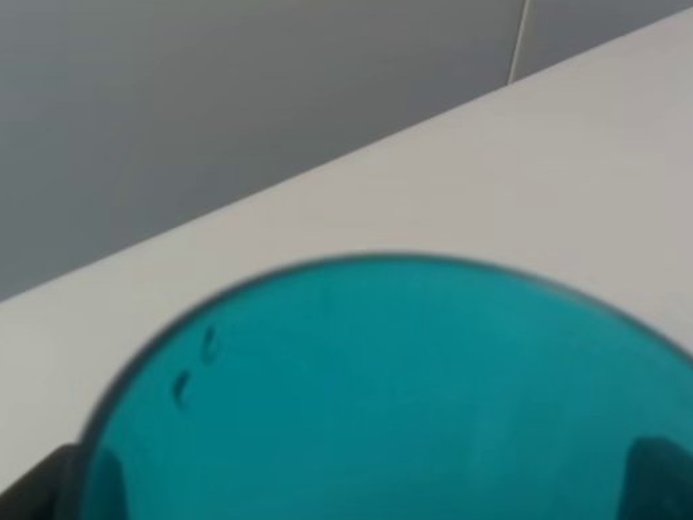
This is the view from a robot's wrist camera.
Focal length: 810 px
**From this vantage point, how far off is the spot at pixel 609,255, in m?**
Approximately 0.282 metres.

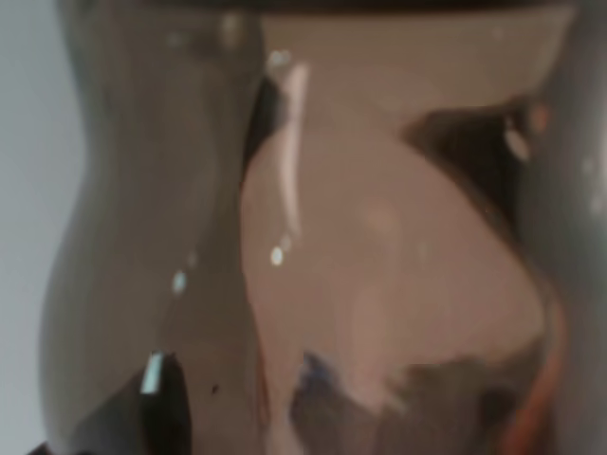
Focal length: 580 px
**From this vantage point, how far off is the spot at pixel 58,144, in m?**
Approximately 0.319 metres.

